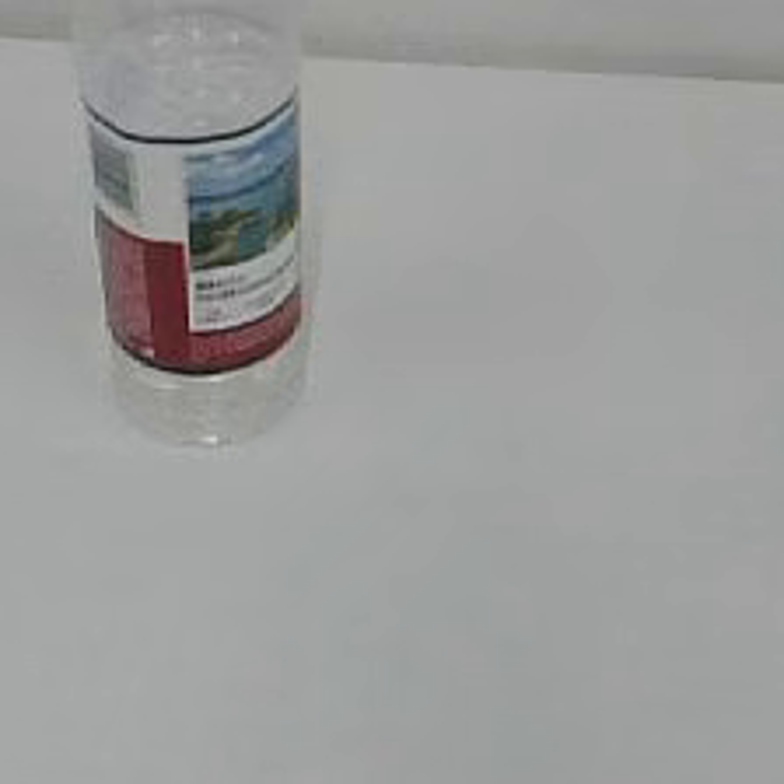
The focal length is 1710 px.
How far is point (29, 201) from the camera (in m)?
0.641
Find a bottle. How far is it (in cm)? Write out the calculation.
Position in the image: (183, 22)
Edge pixels: (82, 90), (296, 87)
Span in the image = sqrt((296 - 82)^2 + (90 - 87)^2) = 214 px
Actual span: about 5.9 cm
Depth = focal length * actual span / span in the image = 1710 * 5.9 / 214 = 47.1 cm
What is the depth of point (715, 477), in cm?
54.7
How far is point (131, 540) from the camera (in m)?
0.529
